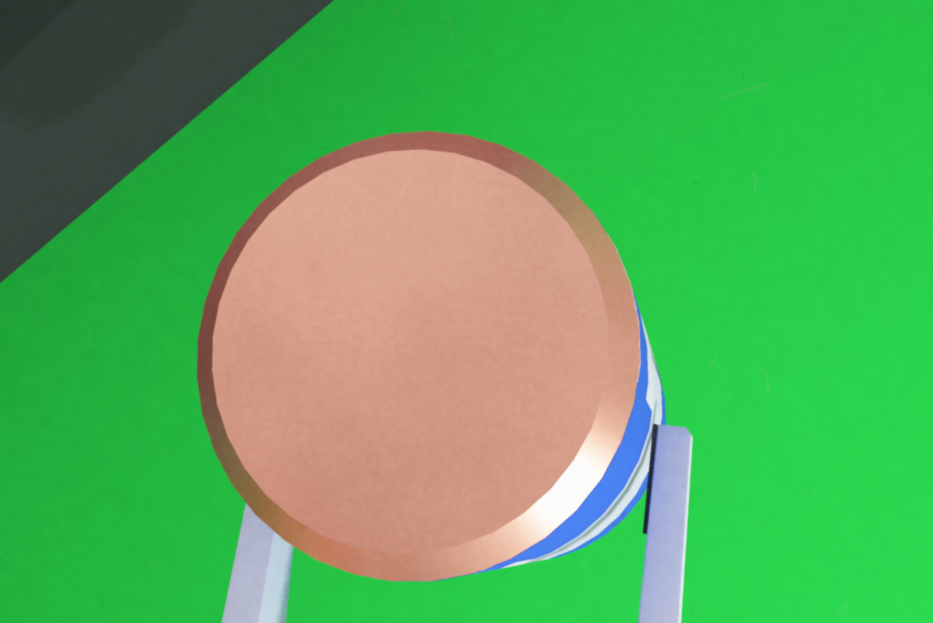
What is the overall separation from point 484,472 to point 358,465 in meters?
0.018

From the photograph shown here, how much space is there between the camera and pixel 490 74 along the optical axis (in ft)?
1.597

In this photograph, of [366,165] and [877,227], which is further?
[877,227]

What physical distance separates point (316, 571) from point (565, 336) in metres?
0.312

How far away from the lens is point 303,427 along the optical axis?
0.604 ft

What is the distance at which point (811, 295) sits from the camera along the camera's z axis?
47.9 cm

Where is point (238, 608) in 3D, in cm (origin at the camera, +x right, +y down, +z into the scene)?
(-4.2, 5.5, 23.6)

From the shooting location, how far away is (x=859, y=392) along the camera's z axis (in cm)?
47.6

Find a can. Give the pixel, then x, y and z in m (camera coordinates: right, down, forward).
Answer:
(428, 362), at (-0.005, 0.007, 0.182)

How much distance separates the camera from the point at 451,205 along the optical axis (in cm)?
18.6

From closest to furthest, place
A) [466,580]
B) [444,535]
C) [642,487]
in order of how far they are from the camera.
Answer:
1. [444,535]
2. [642,487]
3. [466,580]

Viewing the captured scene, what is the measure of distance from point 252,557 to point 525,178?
9.7 centimetres

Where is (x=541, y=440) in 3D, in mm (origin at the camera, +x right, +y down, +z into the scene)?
(10, 18, 178)

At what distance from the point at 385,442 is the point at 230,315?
0.030 metres

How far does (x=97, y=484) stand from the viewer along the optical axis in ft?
1.551

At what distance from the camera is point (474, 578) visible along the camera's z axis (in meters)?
0.470

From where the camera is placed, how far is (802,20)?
1.604ft

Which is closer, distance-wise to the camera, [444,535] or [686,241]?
[444,535]
